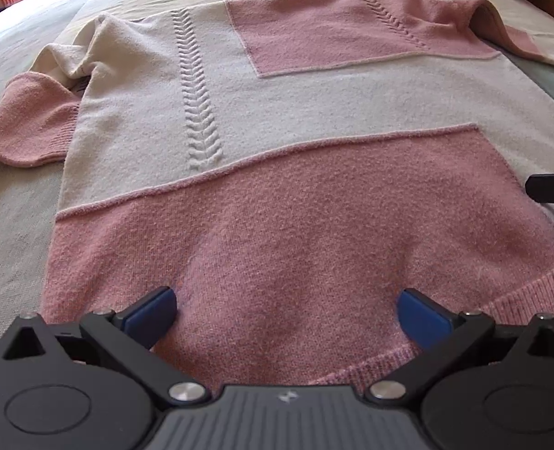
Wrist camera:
Input: Give me the depth of the spot at pixel (52,279).
Output: I'd say 15.4cm.
Input: The spot at pixel (102,305) vs the spot at pixel (523,351), which is nearer the lens?
Output: Closer: the spot at pixel (523,351)
Input: i need the depth for the spot at pixel (83,282)
Output: I'd say 15.4cm.
